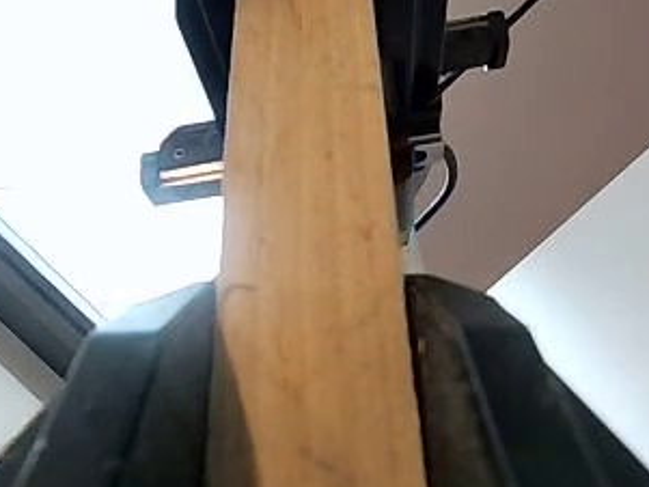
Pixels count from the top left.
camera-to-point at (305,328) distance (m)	0.083
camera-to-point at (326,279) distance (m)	0.087
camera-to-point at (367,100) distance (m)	0.107
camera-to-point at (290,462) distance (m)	0.074
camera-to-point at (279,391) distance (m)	0.079
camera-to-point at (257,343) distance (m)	0.083
